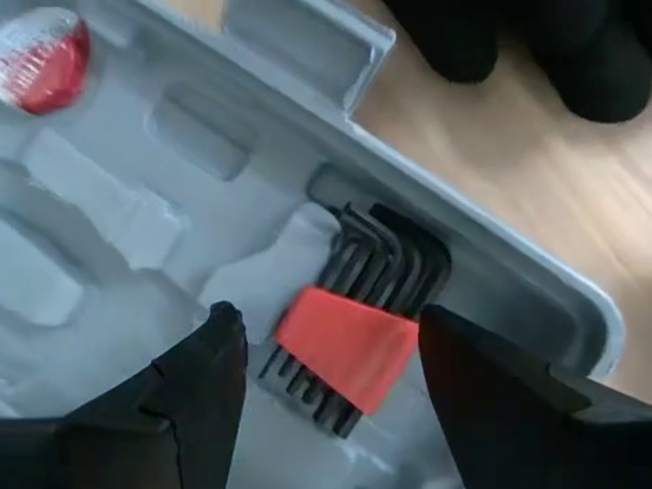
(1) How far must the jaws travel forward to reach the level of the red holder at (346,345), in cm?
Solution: roughly 0.7 centimeters
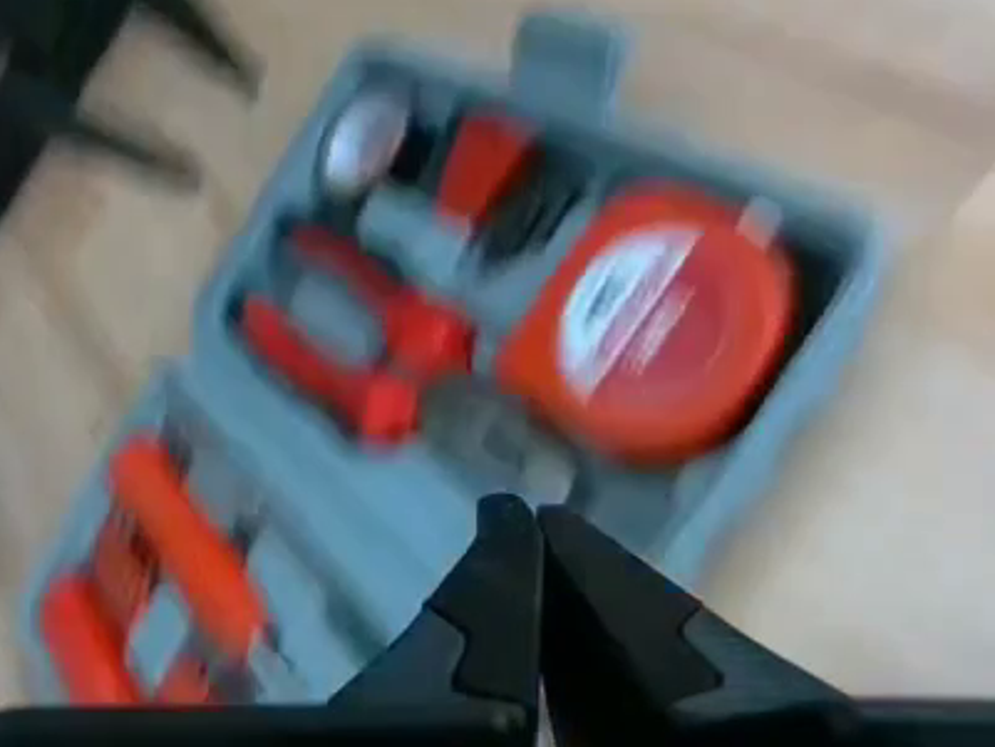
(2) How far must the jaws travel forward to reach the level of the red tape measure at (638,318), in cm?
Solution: roughly 8.2 centimeters
